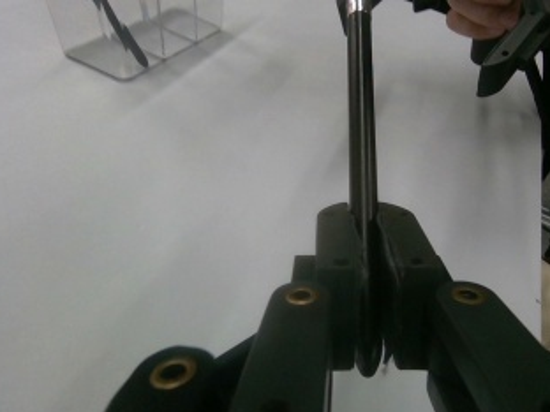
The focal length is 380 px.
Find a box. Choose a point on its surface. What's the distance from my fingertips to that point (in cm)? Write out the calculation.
Where the fingertips would meet: at (359, 237), depth ≈ 11.4 cm
Box: at (141, 34), depth ≈ 27.0 cm
Ahead = object depth - fingertip depth = 27.0 - 11.4 = 15.6 cm
Right of the fingertips ≈ -14.1 cm
Down from the fingertips ≈ -13.4 cm
Straight-line distance = √(ahead² + right² + down²) = √(15.6² + (-14.1)² + (-13.4)²) = 24.9 cm
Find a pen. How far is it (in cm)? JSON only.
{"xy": [360, 113], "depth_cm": 10.9}
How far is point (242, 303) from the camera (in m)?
0.186
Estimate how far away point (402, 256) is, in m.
0.082
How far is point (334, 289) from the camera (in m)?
0.078
